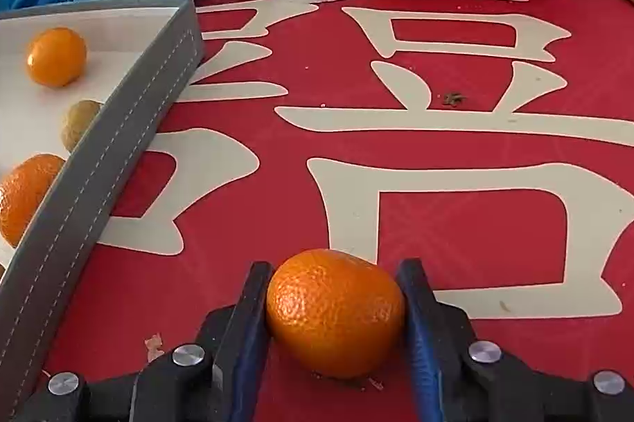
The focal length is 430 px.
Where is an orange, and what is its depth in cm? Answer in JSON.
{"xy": [336, 322], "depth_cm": 8.9}
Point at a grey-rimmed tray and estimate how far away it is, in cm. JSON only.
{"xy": [123, 138], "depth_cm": 15.0}
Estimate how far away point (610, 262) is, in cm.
12.6
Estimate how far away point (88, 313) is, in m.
0.124
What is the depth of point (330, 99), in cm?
18.3
